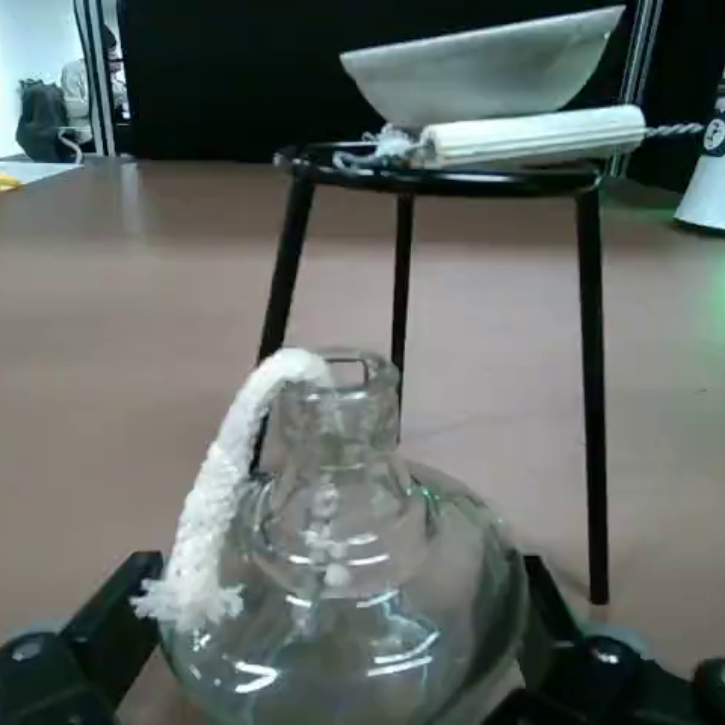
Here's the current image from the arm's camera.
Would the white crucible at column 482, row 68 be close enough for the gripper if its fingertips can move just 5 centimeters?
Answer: No
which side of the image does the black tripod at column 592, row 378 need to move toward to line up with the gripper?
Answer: Left
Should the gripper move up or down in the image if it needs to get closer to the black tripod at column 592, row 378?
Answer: Up
